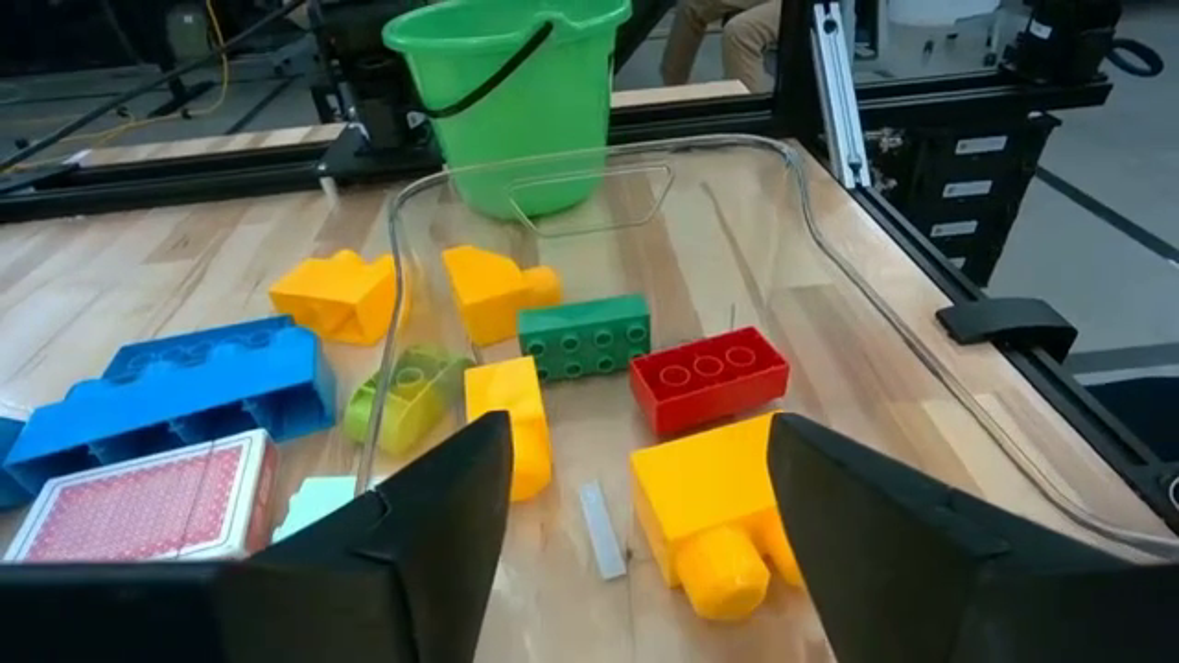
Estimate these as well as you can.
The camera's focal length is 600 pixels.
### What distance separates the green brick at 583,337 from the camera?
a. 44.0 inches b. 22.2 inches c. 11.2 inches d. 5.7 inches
c. 11.2 inches

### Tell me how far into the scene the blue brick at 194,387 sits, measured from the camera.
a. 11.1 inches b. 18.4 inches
a. 11.1 inches

